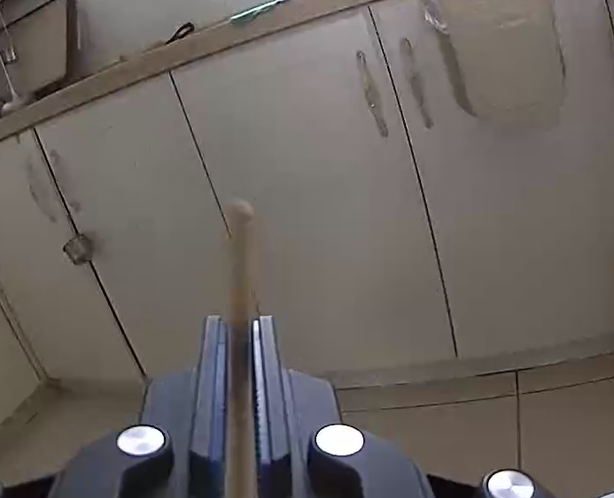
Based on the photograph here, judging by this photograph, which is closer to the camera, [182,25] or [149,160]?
[149,160]

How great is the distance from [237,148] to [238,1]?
630mm

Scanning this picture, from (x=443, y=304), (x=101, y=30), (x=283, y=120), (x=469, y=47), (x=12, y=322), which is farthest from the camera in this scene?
(x=101, y=30)

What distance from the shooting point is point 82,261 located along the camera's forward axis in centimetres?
112.7

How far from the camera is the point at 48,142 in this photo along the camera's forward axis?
1.040 m

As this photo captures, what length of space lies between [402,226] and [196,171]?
38.5 centimetres

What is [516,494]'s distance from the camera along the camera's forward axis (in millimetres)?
70

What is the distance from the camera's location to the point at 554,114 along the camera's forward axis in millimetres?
768

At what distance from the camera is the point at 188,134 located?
95.3 cm

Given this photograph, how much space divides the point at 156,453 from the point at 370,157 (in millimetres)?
838

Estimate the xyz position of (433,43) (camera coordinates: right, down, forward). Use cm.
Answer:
(19.8, -30.6, 77.2)

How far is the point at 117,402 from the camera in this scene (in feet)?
4.380

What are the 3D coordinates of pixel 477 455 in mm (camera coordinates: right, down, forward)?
(306, 363, 880)

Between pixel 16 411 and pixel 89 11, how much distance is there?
3.908 feet

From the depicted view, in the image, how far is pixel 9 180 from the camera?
3.653ft

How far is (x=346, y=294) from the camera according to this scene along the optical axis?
1.018 m

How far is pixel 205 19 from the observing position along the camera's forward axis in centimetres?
137.7

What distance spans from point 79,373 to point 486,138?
116.1 centimetres

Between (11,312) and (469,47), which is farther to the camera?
(11,312)

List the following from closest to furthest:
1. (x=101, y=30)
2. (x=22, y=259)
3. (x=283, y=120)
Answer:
(x=283, y=120) → (x=22, y=259) → (x=101, y=30)

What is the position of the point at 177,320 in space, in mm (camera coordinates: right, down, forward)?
(-280, 159, 1165)

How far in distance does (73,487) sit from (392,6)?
819 mm

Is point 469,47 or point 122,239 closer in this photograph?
point 469,47
